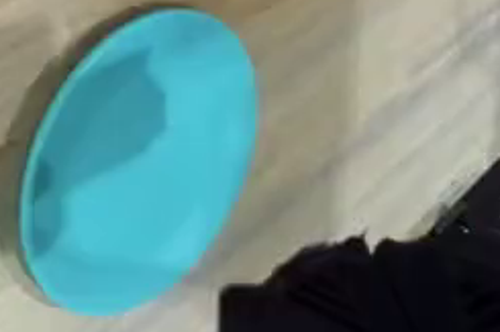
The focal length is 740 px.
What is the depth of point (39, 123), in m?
0.229
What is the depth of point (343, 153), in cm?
39.5
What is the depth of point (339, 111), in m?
0.373
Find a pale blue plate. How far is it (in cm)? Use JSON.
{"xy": [145, 141], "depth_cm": 26.0}
